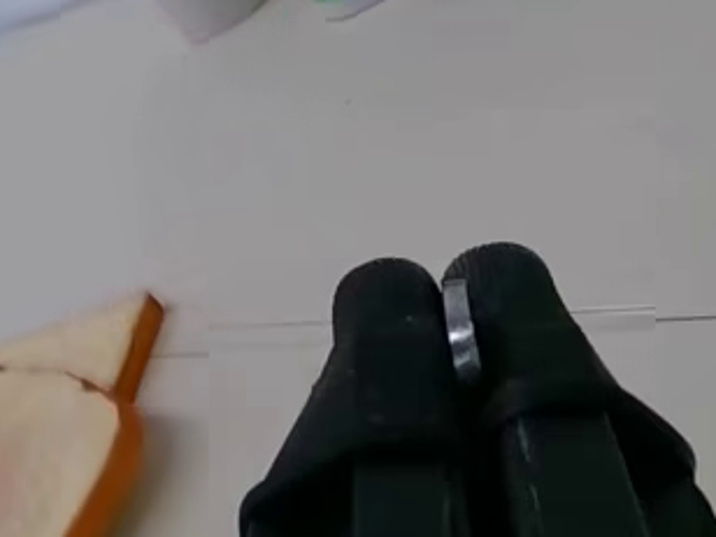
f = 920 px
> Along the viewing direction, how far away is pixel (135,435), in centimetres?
30 cm
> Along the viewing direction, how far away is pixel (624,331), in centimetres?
25 cm
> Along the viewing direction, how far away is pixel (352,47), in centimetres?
46 cm
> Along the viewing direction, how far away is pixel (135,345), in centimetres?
35 cm
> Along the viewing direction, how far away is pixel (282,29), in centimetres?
51 cm
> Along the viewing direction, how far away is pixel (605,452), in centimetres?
7 cm
